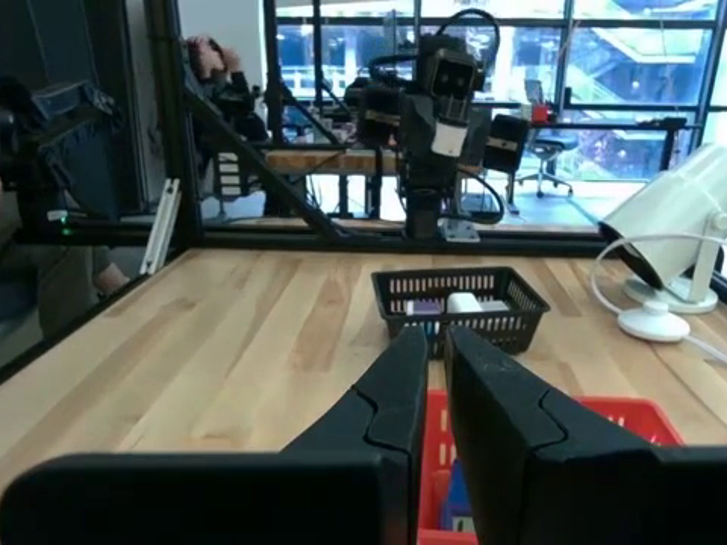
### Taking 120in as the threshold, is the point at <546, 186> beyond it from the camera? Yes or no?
yes

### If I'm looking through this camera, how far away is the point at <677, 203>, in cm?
50.9cm

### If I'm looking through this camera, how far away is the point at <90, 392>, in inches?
16.7in

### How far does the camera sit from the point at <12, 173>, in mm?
771mm

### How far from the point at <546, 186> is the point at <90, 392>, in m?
3.986m

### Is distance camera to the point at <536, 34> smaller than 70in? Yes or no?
no

